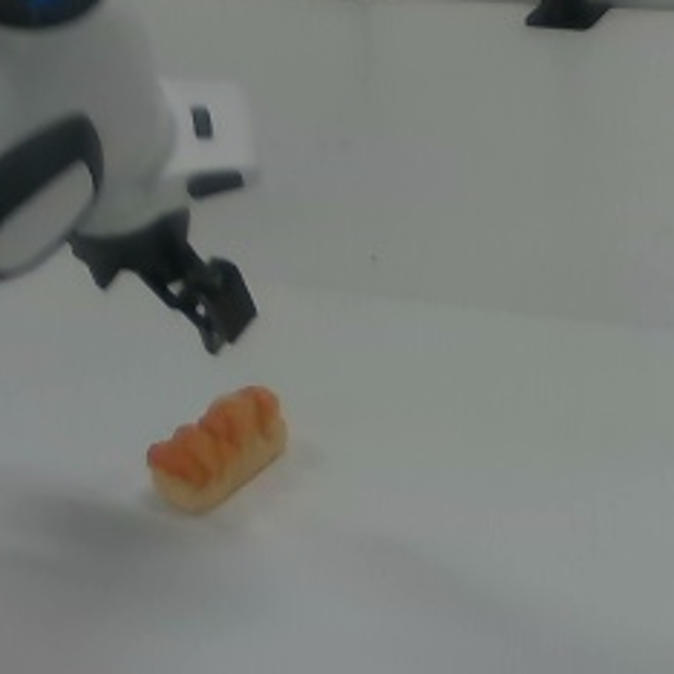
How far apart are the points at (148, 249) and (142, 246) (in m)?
0.006
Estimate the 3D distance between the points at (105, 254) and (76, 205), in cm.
13.0
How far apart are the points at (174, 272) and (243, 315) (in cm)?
5.9
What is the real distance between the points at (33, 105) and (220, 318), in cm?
24.5
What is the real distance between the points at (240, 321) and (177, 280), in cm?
5.2
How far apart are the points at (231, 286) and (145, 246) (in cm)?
6.6
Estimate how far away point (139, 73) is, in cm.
89.8
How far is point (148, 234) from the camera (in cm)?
101.2
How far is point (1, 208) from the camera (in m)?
0.852
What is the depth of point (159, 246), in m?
1.028
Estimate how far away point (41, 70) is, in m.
0.846
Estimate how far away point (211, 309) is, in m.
1.062
